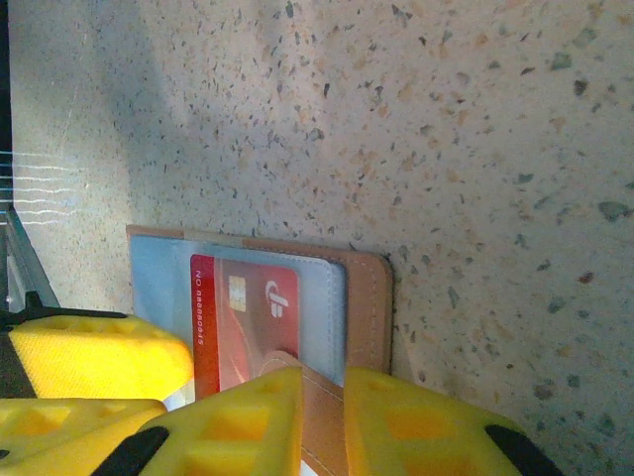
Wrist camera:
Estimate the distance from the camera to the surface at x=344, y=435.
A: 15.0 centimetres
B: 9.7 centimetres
B
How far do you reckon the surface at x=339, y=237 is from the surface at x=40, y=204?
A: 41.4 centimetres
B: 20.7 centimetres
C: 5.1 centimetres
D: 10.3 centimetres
A
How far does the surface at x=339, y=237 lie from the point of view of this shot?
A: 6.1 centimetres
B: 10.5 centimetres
B
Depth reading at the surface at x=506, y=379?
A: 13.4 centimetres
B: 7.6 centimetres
B
